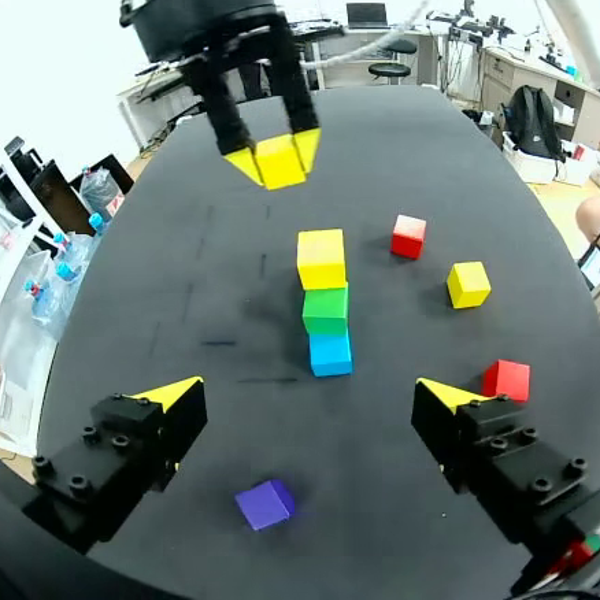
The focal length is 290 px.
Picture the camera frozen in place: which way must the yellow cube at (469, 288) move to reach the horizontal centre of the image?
left
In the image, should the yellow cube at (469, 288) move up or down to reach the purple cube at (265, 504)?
down
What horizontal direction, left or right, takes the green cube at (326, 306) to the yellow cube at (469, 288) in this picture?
right
